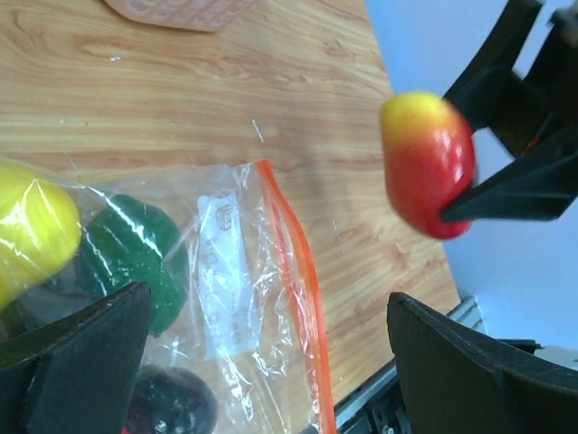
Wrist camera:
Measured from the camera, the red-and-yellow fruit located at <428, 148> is 259 millimetres away.
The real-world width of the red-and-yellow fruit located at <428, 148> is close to 57 millimetres.
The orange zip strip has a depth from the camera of 423 millimetres.
